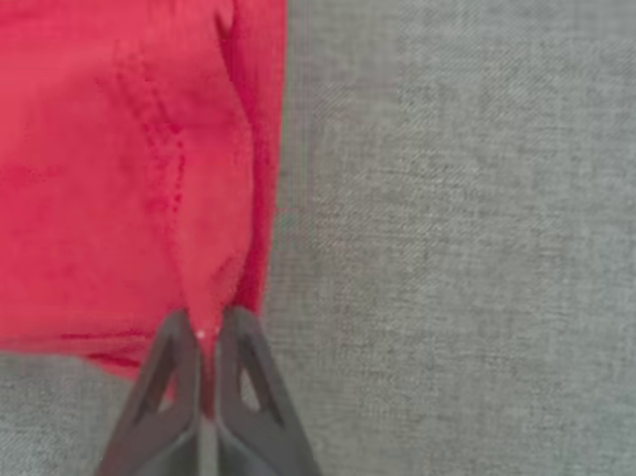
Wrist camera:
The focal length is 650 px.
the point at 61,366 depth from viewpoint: 139mm
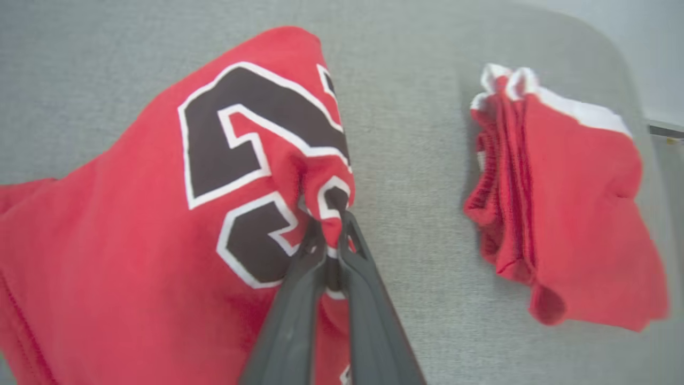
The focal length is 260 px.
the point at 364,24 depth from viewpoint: 221mm
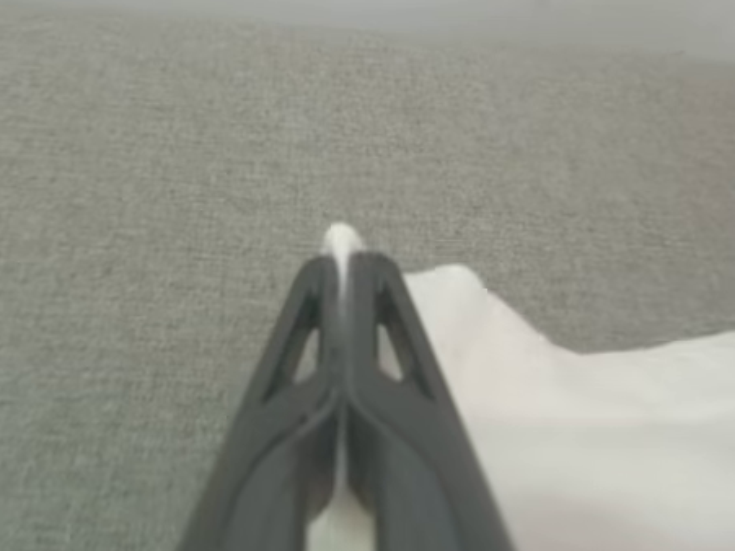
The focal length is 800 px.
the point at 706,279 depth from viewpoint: 195mm
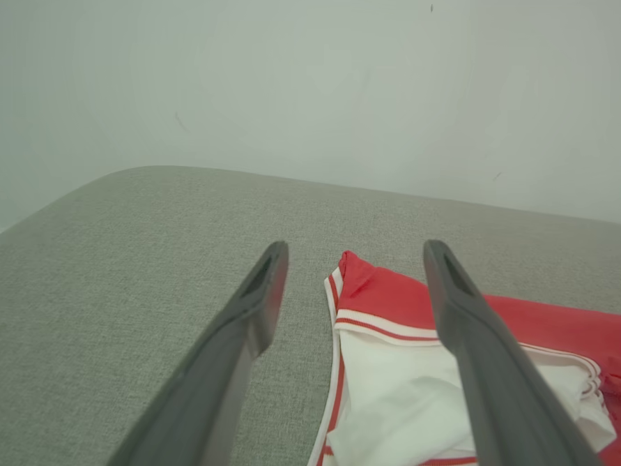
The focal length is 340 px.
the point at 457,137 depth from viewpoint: 574mm
